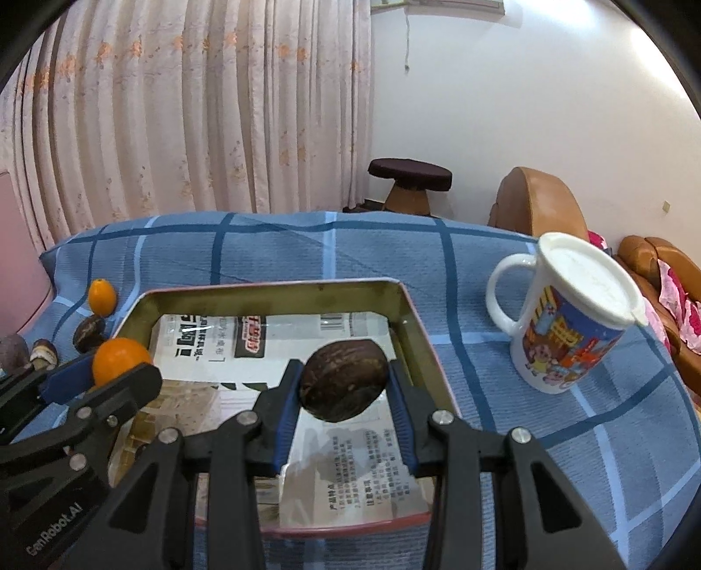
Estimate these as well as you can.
The camera's distance to the orange located at (x=121, y=358) comes out to 9.3 cm.
The camera's distance to the dark brown fruit located at (x=344, y=380) comes out to 9.7 cm.
The camera's distance to the metal tray located at (x=421, y=333) comes out to 14.7 cm.
